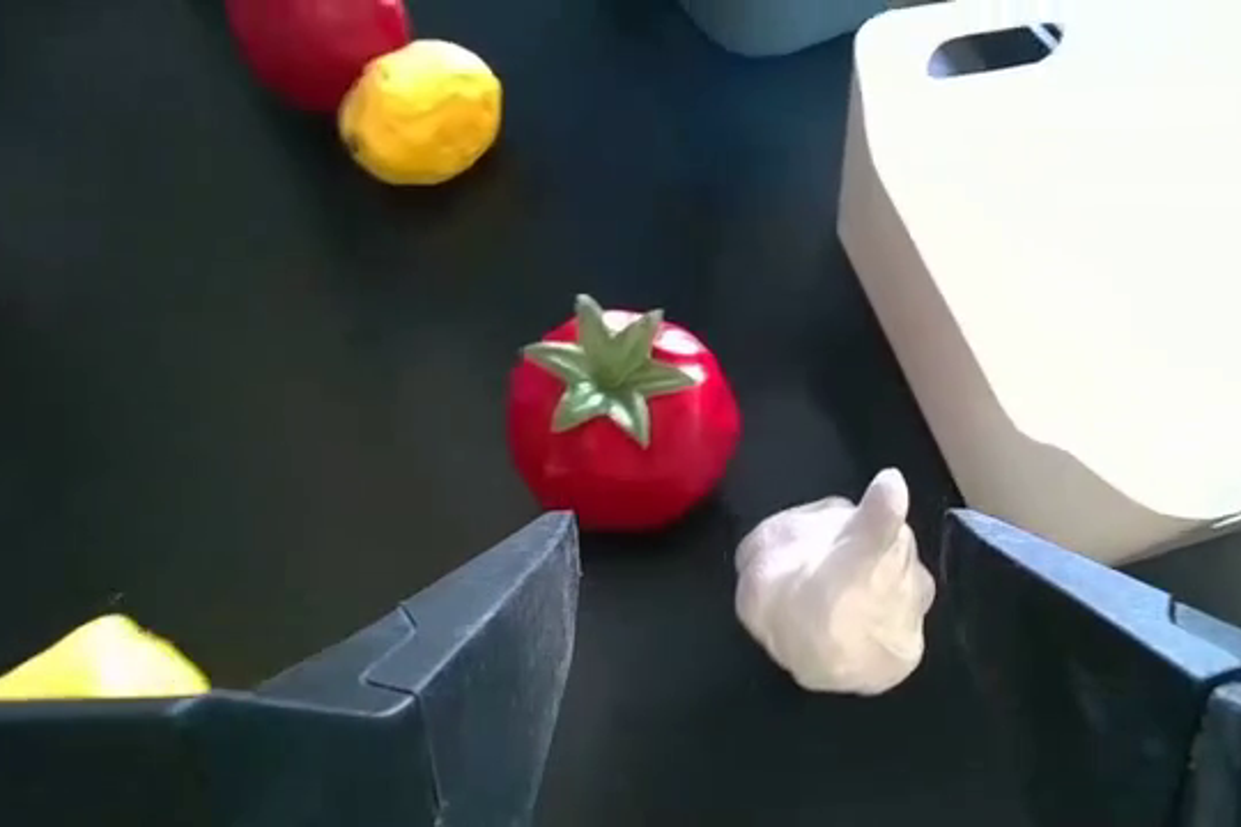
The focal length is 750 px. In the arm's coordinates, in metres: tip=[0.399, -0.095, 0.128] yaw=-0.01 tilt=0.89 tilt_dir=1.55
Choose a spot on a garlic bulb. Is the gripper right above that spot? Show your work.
Garlic bulb: pixel (835, 603)
Spot straight below the gripper: (730, 706)
Offset right in the picture ≈ 0.025 m
Offset up in the picture ≈ 0.018 m
Picture right, in the arm's axes = (cos(yaw), sin(yaw)) = (cos(-0.01), sin(-0.01)) = (1.000, -0.010)
Picture up, in the arm's axes = (-sin(yaw), cos(yaw)) = (0.010, 1.000)
Move = offset right × picture right + offset up × picture up = 0.025 × (1.000, -0.010) + 0.018 × (0.010, 1.000) = (0.025, 0.018) m
New position = tip + move = (0.399, -0.095) + (0.025, 0.018) = (0.424, -0.077) m
Distance to move = √(0.025² + 0.018²) = 0.031 m
Lined up (within 0.02 m)? 0.031 ≥ 0.02, so no
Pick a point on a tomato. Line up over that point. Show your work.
Tomato: pixel (621, 419)
Spot straight below the gripper: (730, 706)
Offset right in the picture ≈ -0.033 m
Offset up in the picture ≈ 0.063 m
Picture right, in the arm's axes = (cos(yaw), sin(yaw)) = (cos(-0.01), sin(-0.01)) = (1.000, -0.010)
Picture up, in the arm's axes = (-sin(yaw), cos(yaw)) = (0.010, 1.000)
Move = offset right × picture right + offset up × picture up = -0.033 × (1.000, -0.010) + 0.063 × (0.010, 1.000) = (-0.032, 0.063) m
New position = tip + move = (0.399, -0.095) + (-0.032, 0.063) = (0.367, -0.032) m
Distance to move = √((-0.032)² + 0.063²) = 0.071 m
Lined up to begin with (within 0.02 m)? 0.071 ≥ 0.02, so no
